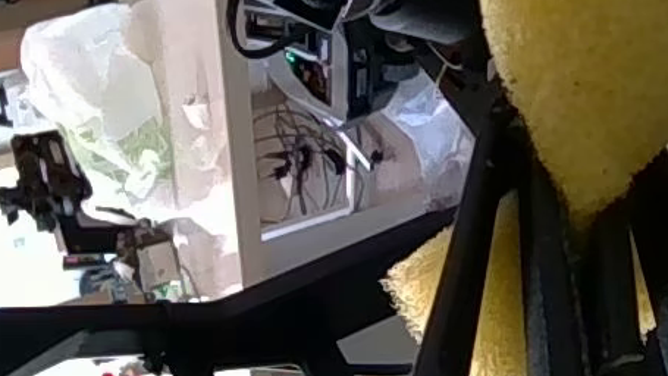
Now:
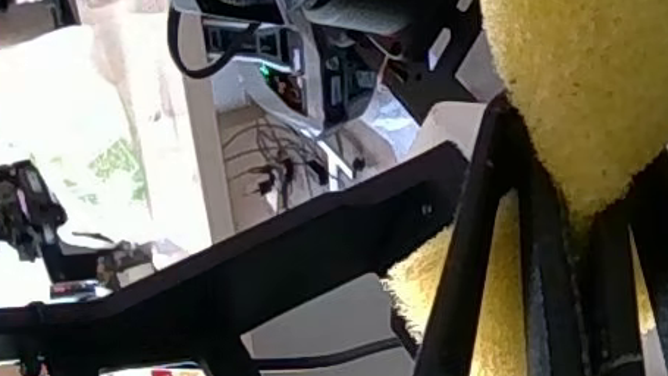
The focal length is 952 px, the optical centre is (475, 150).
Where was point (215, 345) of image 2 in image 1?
[314, 349]
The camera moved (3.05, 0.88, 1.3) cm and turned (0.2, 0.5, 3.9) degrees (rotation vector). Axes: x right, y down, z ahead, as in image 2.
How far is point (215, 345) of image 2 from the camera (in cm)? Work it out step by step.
Same point in image 1: (314, 349)
Lens distortion: small
With the camera's turn undone = (314, 349) rotated by (-0.2, -0.5, -3.9) degrees = (319, 364)
Shift in x = 319 - 215 = 104 px
Pixels from centre = 319 - 475 = -156 px
Depth = (focal length × move right - pixels from centre × move ahead) / shift = (952 × 3.05 - (-156) × 1.3) / 104 = (2903.6 - (-202.8)) / 104 = 3106.4 / 104 = 29.9 cm
